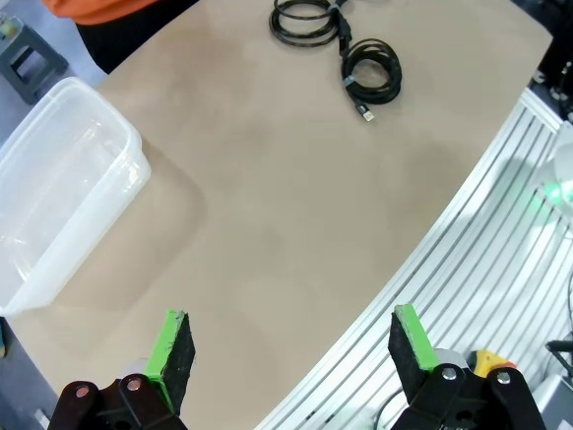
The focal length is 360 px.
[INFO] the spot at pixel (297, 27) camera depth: 58cm
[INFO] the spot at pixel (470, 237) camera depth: 63cm
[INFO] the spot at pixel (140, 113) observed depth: 55cm
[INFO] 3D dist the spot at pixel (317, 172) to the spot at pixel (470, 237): 34cm
